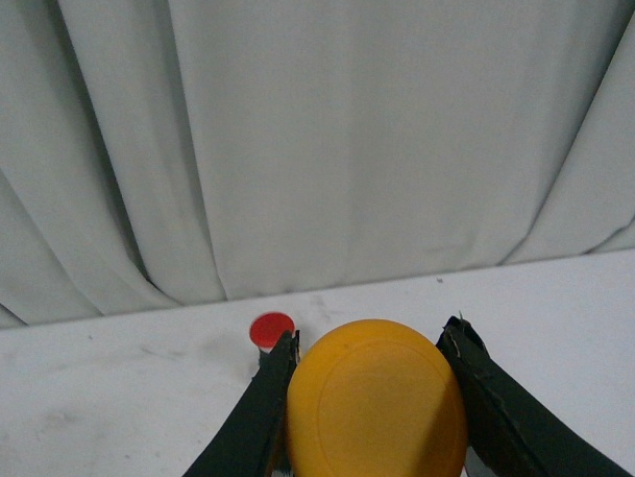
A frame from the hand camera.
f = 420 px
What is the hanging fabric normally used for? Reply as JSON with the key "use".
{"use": "covering a window or screening off an area"}
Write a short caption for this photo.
A dark gripper is at a round orange object on a white surface, with a red-topped item behind it.
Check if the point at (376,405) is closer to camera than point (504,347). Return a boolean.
True
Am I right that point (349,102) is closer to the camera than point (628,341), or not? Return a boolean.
True
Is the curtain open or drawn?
Drawn across
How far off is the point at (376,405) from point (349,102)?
~11.4 in
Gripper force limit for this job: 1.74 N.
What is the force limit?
1.74 N
